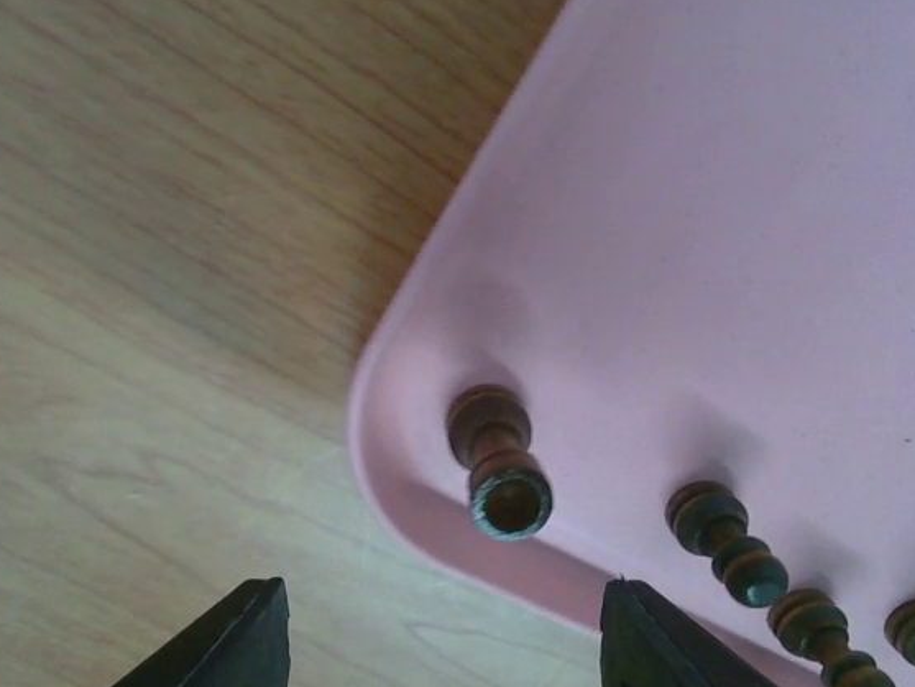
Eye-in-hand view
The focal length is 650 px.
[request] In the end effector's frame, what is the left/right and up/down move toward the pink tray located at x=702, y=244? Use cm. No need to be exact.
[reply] right by 5 cm, up by 5 cm
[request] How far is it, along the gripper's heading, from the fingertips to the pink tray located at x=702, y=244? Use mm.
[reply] 47 mm
